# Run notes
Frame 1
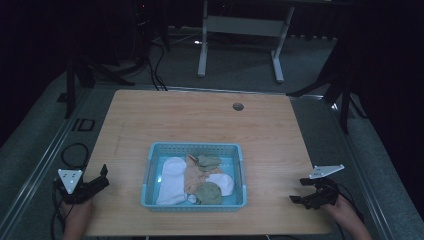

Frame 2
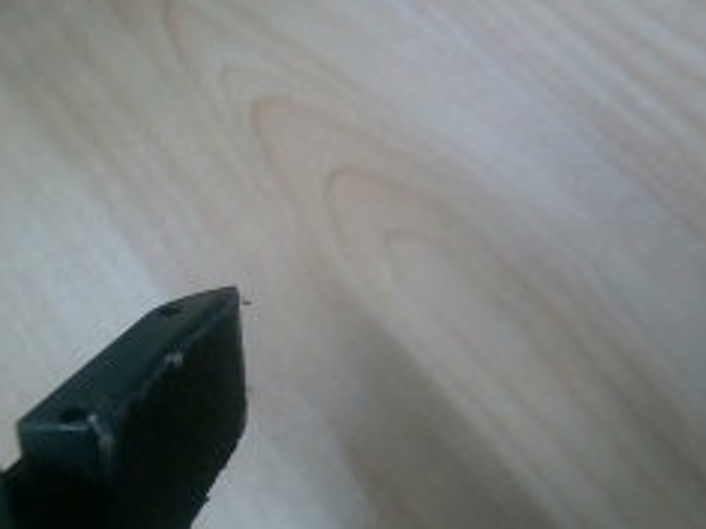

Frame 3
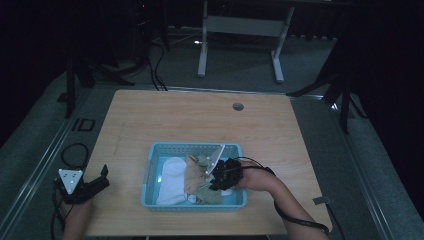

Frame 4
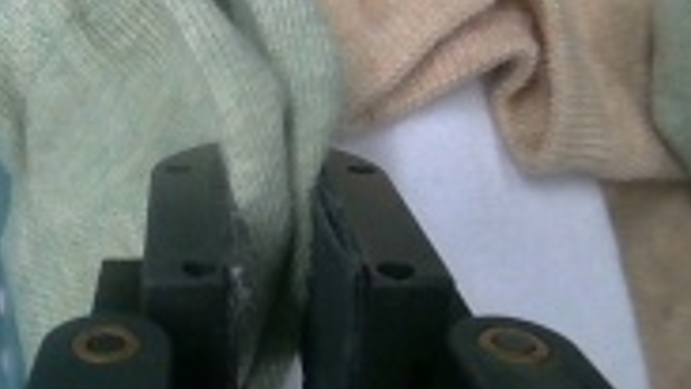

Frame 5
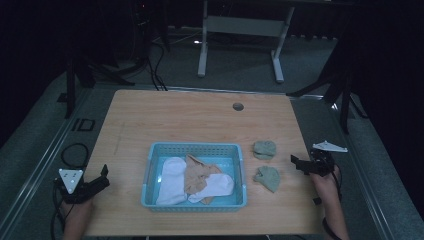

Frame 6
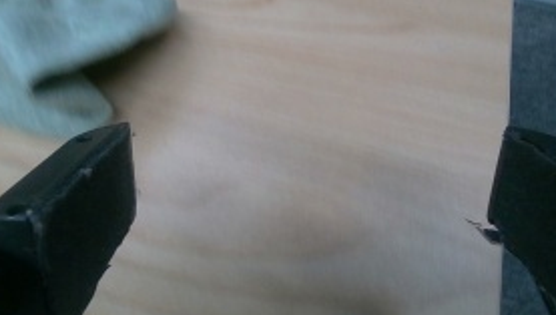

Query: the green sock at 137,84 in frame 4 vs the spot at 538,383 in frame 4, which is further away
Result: The green sock at 137,84 in frame 4.
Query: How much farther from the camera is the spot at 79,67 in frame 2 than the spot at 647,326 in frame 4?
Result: 3.2 cm.
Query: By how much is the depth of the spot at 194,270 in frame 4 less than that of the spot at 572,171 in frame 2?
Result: 6.1 cm.
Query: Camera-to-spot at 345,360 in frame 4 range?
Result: Around 8.1 cm.
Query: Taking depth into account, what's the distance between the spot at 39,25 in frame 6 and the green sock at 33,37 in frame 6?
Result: Around 0.7 cm.
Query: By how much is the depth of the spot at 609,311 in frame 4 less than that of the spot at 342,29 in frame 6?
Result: 4.8 cm.
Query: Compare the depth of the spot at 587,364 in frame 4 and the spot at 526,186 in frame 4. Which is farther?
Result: The spot at 526,186 in frame 4.
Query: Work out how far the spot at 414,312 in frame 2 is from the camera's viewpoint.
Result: Around 13.6 cm.
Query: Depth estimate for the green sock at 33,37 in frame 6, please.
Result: Around 16.0 cm.
